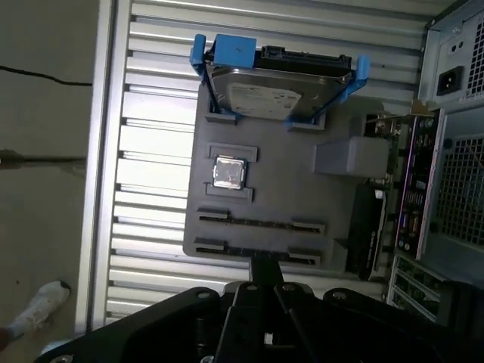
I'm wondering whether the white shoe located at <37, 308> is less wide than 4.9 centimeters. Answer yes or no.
No
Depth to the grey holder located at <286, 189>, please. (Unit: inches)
That's 13.8 inches.
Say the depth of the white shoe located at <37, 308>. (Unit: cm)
109.6 centimeters or so.
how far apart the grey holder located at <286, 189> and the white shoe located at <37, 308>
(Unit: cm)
That's roughly 119.2 centimeters.
